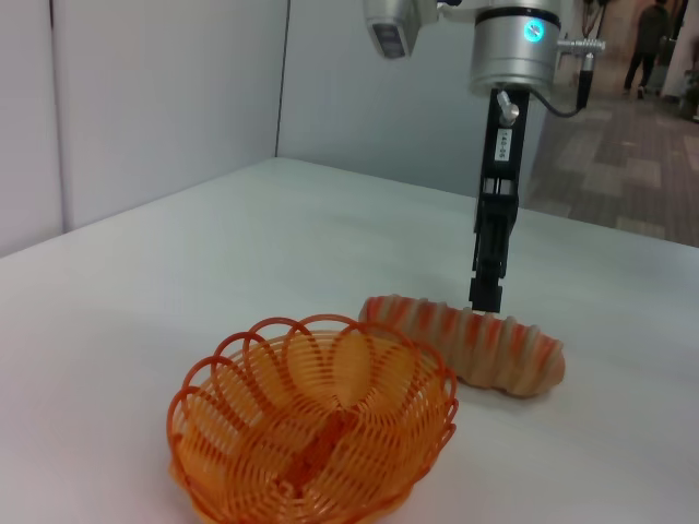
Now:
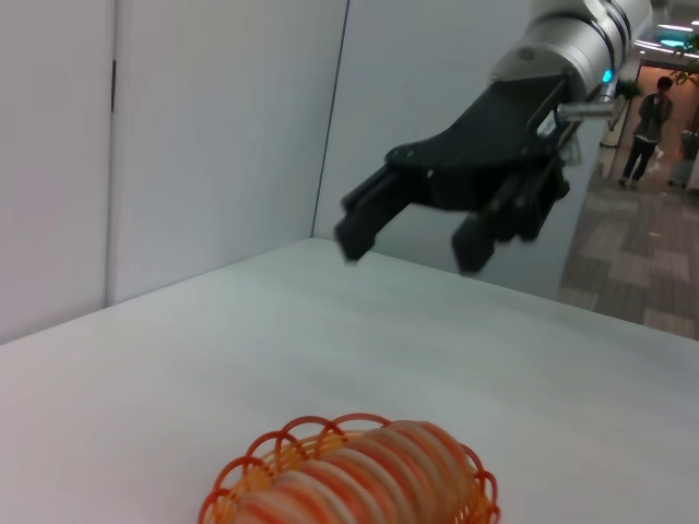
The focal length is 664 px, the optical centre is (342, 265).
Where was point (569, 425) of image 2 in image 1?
[534, 318]
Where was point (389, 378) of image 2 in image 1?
[358, 285]
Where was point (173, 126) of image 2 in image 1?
[121, 39]
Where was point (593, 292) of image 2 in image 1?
[567, 203]
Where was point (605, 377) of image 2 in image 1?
[570, 273]
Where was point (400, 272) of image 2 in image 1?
[369, 186]
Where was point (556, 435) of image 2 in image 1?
hidden
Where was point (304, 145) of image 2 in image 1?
[263, 59]
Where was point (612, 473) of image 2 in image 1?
[574, 358]
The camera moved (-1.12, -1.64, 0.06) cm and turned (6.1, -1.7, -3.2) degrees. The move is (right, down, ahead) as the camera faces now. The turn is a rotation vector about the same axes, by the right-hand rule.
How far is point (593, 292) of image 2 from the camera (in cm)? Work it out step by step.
Same point in image 1: (567, 203)
Lens distortion: small
With the camera's turn undone = (567, 203) rotated by (-6.1, 1.7, 3.2) degrees = (590, 287)
Disparity in y = 287 - 292 = -5 px, too small to triangulate
Estimated depth ≈ 237.6 cm
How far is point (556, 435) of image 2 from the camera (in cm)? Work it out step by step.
Same point in image 1: hidden, so can't triangulate
Estimated depth ≈ 49.0 cm
